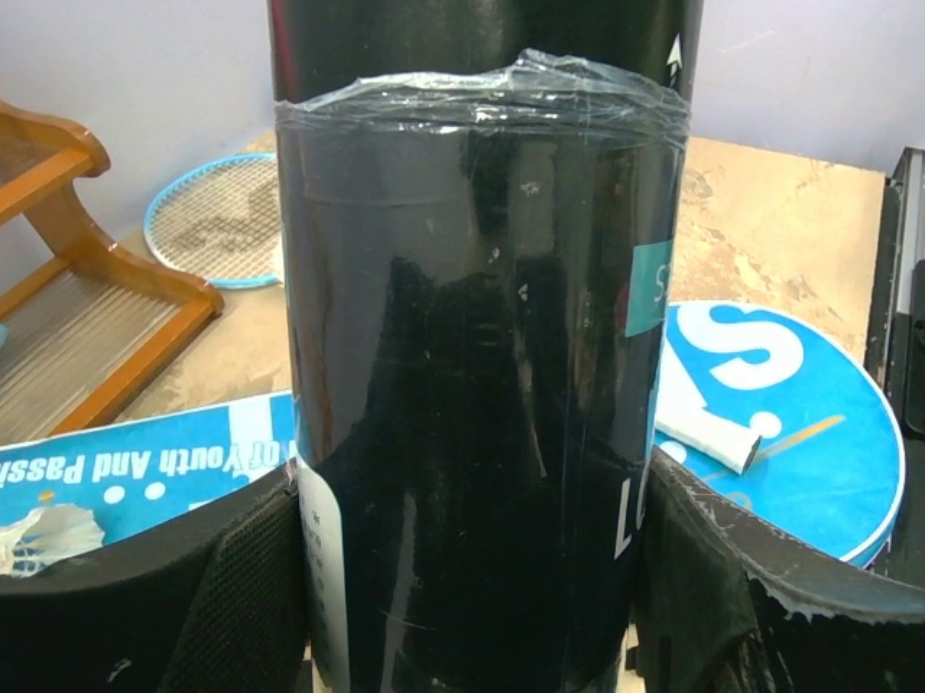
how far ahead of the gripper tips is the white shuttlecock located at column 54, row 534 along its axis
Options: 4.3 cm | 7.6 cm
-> 7.6 cm
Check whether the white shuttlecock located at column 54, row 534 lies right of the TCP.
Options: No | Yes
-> No
